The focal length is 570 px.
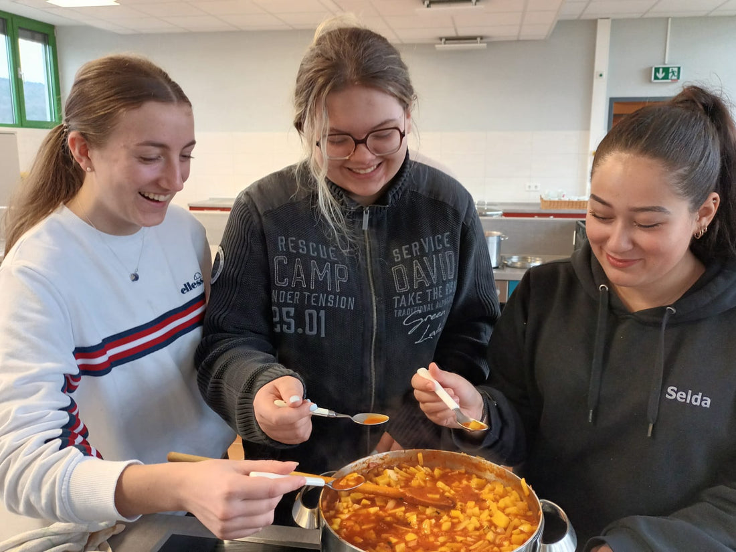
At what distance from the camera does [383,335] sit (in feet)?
4.61

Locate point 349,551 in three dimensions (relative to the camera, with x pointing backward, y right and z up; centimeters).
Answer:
(-83, -3, -40)

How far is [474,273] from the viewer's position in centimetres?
152

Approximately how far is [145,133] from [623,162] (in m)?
0.94

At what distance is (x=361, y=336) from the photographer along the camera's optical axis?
4.59 feet

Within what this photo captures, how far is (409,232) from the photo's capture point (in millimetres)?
1429

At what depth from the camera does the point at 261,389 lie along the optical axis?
1147 mm

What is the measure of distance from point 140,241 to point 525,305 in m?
0.90

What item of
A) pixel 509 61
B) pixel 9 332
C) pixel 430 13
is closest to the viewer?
pixel 9 332

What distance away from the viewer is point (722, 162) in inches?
41.9

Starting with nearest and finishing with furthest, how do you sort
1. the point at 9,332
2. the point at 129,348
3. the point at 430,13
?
the point at 9,332, the point at 129,348, the point at 430,13

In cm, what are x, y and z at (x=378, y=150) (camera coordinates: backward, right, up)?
(-124, 2, 27)

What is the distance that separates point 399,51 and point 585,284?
0.69m

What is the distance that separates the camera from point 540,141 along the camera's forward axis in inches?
262

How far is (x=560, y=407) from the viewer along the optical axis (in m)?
1.22

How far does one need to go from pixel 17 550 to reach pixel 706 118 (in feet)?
4.66

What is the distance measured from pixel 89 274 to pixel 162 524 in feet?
1.69

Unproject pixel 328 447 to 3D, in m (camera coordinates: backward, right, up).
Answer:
(-1.51, -0.10, -0.45)

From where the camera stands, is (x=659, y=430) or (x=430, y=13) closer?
(x=659, y=430)

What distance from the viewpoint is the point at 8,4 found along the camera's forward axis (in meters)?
6.01

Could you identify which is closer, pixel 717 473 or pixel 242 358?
pixel 717 473

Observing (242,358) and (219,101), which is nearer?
(242,358)

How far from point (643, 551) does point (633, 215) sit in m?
0.55
